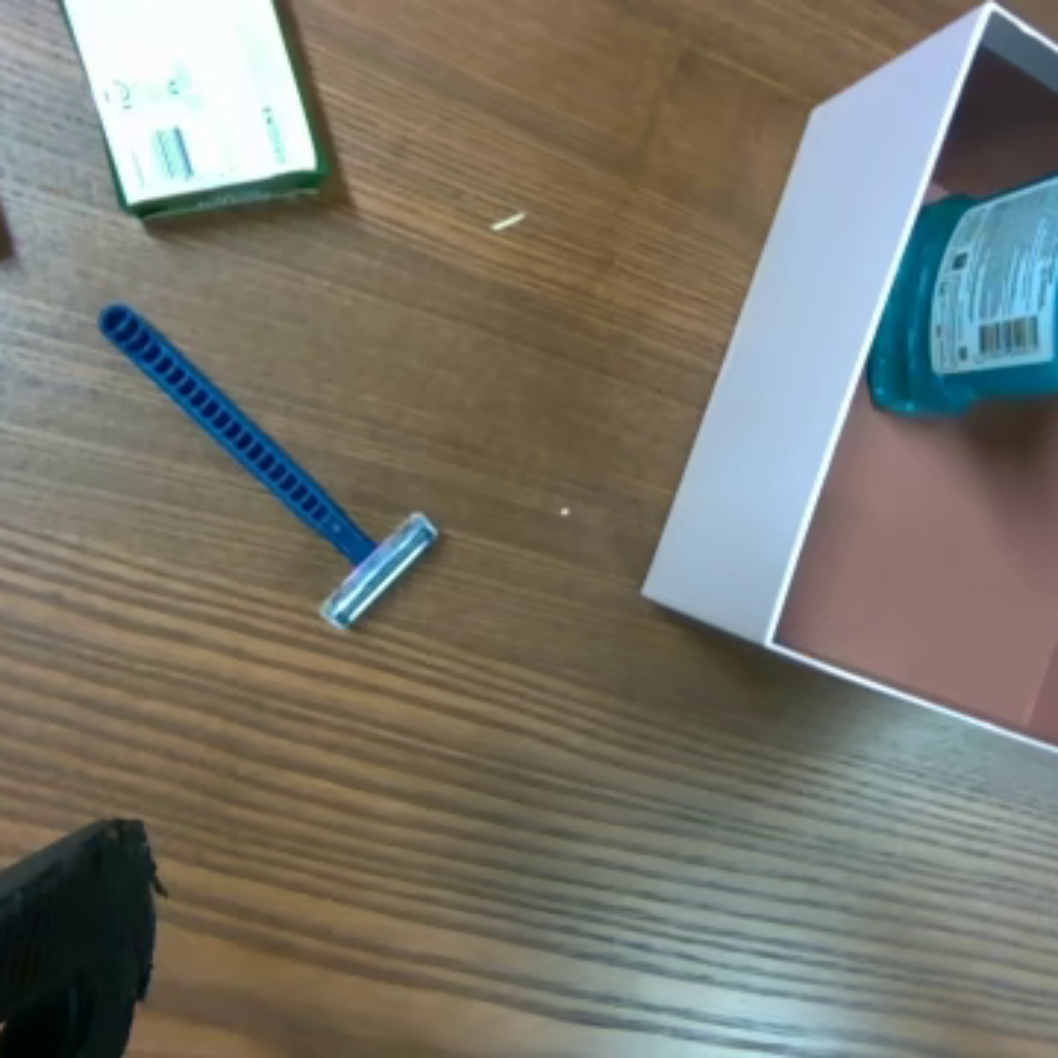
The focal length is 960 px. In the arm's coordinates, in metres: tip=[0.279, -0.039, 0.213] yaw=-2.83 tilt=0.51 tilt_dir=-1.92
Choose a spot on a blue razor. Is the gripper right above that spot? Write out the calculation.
Blue razor: at (383, 559)
Where the gripper would land: (387, 592)
Gap right in the picture ~ -0.003 m
Gap up in the picture ~ 0.011 m
Picture right, in the arm's axes = (cos(yaw), sin(yaw)) = (cos(-2.83), sin(-2.83)) = (-0.952, -0.307)
Picture up, in the arm's axes = (-sin(yaw), cos(yaw)) = (0.307, -0.952)
Move = gap right * picture right + gap up * picture up = -0.003 * (-0.952, -0.307) + 0.011 * (0.307, -0.952) = (0.006, -0.010) m
Goal = tip + move = (0.279, -0.039) + (0.006, -0.010) = (0.285, -0.049) m
Distance to move = sqrt(0.006**2 + (-0.010)**2) = 0.012 m
Lined up (within 0.02 m)? 0.012 < 0.02, so yes
